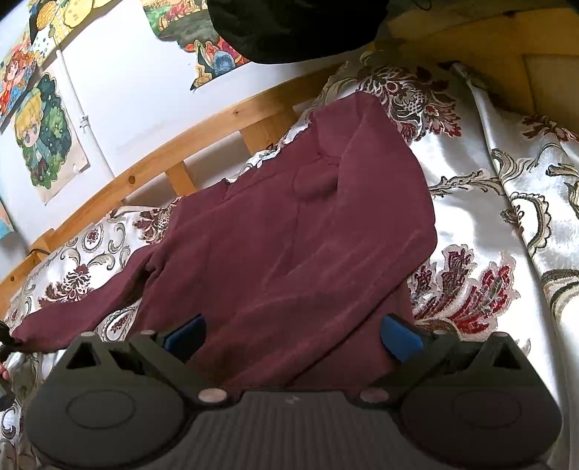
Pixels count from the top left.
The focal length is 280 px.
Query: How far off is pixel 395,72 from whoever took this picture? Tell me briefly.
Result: Estimated at 31.4 centimeters.
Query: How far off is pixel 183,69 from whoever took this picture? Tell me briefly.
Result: Estimated at 51.3 centimeters.
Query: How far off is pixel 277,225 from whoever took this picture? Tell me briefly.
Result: Estimated at 31.4 centimeters.
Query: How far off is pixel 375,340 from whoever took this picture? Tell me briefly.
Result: Estimated at 14.9 centimeters.
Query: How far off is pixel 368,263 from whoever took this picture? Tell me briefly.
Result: Estimated at 19.7 centimeters.
